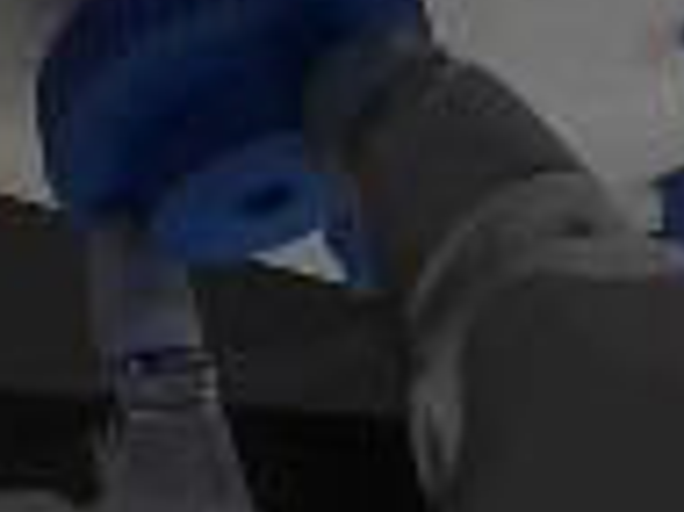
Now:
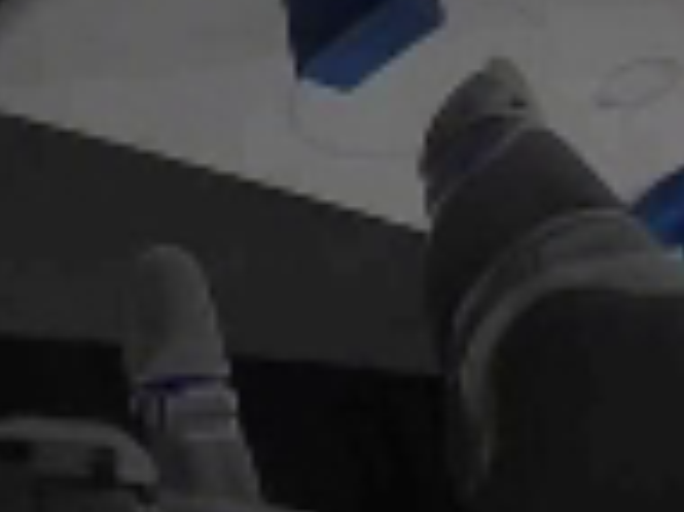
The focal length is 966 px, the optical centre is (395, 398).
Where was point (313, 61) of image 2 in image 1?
out of view
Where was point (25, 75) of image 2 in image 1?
out of view
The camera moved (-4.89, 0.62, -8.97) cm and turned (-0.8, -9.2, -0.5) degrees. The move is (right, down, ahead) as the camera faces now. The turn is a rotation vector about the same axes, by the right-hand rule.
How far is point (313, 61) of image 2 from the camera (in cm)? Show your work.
In image 1: out of view, so can't triangulate
Depth ≈ 14.3 cm
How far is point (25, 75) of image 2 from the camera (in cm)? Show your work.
In image 1: out of view, so can't triangulate
Depth ≈ 17.5 cm
